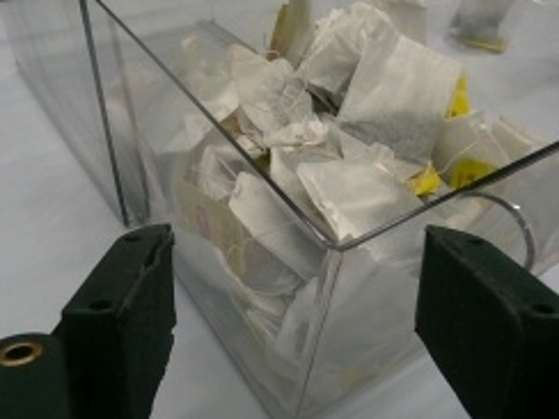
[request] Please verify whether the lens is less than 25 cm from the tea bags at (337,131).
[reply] Yep
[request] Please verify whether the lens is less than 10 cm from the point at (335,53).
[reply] Nope
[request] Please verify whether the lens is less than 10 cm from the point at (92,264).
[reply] Nope
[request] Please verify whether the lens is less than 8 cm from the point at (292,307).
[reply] Nope
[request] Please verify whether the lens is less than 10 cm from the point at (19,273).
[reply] Nope
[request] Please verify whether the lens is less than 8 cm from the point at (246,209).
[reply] Nope
